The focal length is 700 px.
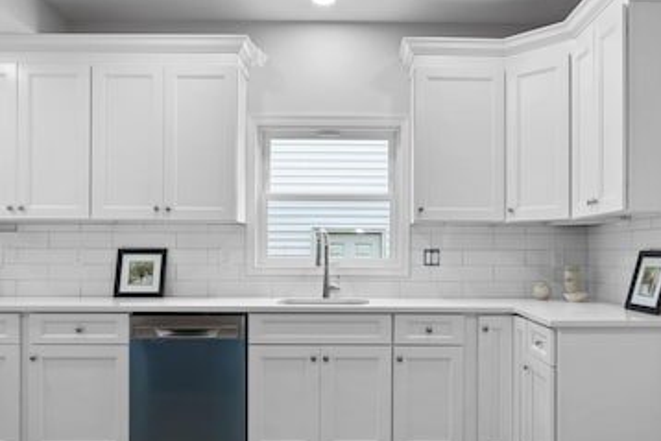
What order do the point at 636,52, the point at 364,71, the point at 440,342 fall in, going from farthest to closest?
the point at 364,71
the point at 440,342
the point at 636,52

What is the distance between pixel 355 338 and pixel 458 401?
0.64 metres

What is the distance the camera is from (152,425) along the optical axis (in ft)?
12.1

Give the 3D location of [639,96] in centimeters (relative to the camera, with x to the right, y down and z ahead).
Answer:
(132, -53, 293)

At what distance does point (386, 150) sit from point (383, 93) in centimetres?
35

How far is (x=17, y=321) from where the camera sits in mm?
3787

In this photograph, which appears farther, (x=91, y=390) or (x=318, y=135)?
(x=318, y=135)

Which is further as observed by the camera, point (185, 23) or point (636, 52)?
point (185, 23)

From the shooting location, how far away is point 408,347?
3.68m

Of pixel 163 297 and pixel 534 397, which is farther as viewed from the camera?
pixel 163 297

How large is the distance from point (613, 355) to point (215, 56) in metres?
2.67

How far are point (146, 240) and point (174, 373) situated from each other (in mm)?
1029

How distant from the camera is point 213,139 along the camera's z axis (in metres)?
4.09

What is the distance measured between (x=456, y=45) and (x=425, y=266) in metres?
1.34

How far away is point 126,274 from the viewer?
437 centimetres

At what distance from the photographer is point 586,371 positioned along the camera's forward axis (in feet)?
9.30

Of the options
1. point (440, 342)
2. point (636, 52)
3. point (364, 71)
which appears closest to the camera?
point (636, 52)

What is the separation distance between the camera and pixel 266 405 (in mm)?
3694

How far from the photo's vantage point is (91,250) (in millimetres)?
4438

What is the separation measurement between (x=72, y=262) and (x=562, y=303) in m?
2.94

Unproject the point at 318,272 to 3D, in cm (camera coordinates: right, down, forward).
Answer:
(-7, 32, 439)

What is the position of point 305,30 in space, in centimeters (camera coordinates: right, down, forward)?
(-15, -118, 447)

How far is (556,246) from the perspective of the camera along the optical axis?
4.28 m
